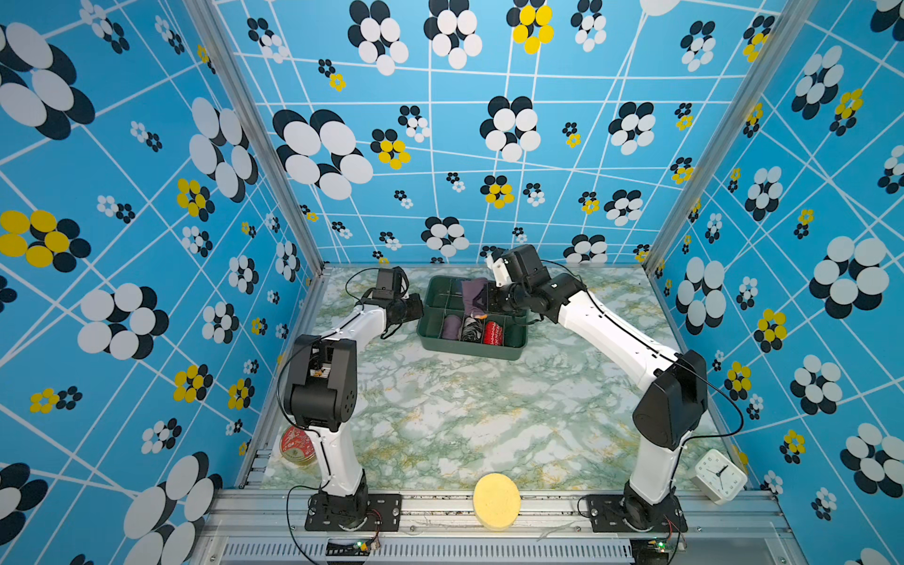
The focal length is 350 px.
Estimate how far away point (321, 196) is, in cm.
105.1
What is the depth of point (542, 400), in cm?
91.6
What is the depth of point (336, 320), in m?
1.083
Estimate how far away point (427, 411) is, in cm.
90.1
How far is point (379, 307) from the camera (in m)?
0.709
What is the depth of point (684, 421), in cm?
48.2
